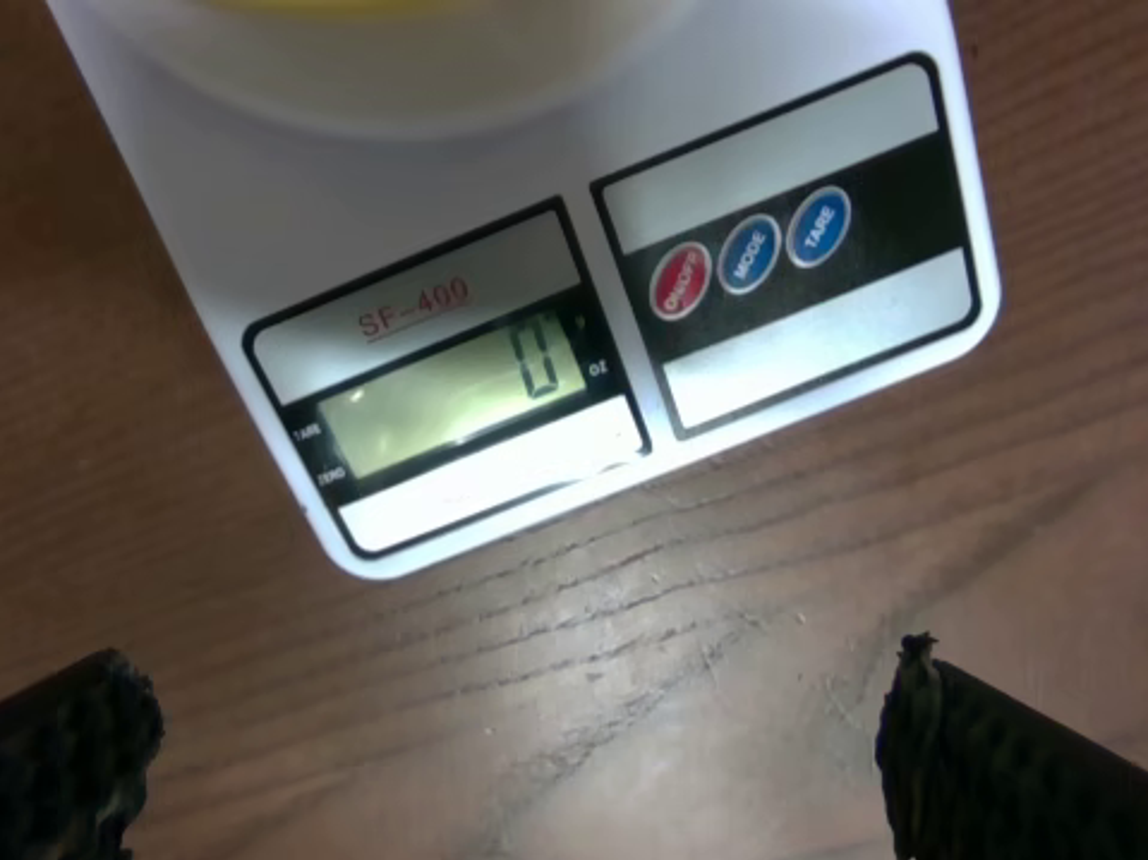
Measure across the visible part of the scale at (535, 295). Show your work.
Physical size: about 16.2 cm
Opposite edges: (188, 289), (998, 289)
Apparent size = 998 - 188 = 810 px
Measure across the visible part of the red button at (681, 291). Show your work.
Physical size: about 1.4 cm
Opposite edges: (681, 245), (681, 317)
Apparent size = 317 - 245 = 72 px
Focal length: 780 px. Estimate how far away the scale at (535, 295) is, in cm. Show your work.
Depth = focal length * physical size / apparent size = 780 * 16.2 / 810 = 15.6 cm
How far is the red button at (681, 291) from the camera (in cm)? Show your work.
Depth = focal length * physical size / apparent size = 780 * 1.4 / 72 = 15.2 cm
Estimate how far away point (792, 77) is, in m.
0.143
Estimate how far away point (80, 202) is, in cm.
16.6
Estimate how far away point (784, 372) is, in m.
0.161
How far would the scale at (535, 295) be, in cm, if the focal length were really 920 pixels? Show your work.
Depth = focal length * physical size / apparent size = 920 * 16.2 / 810 = 18.4 cm
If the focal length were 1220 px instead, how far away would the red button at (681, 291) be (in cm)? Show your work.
Depth = focal length * physical size / apparent size = 1220 * 1.4 / 72 = 23.7 cm
